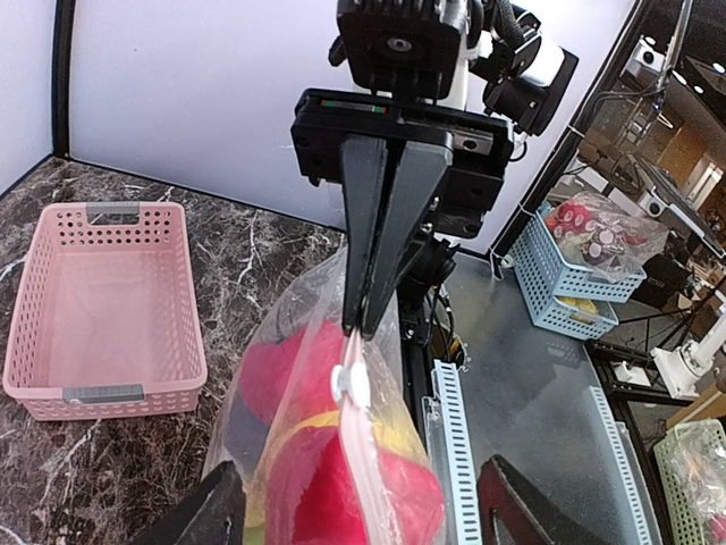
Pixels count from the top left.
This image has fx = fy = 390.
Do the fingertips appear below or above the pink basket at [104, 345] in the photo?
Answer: Below.
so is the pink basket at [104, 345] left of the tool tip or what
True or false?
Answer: True.
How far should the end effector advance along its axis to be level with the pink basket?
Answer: 26.6 cm.
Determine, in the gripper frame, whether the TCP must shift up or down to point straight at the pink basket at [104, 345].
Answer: Down.
